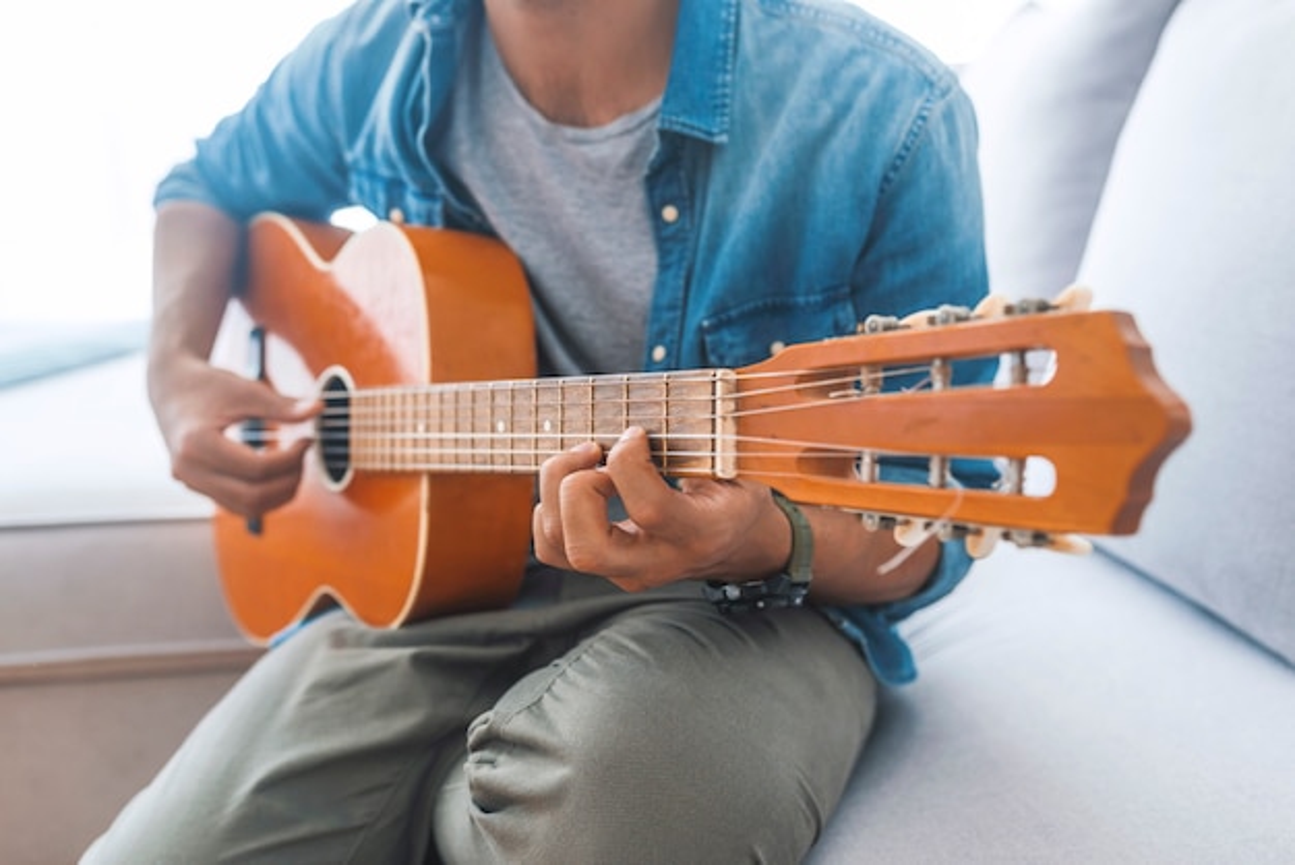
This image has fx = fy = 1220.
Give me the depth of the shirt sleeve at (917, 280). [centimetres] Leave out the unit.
71.1

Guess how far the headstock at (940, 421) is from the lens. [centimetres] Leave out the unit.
48.5

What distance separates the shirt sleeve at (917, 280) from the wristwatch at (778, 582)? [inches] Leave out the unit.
7.8

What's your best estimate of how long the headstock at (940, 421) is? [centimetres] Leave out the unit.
17.6

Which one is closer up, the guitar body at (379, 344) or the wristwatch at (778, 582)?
wristwatch

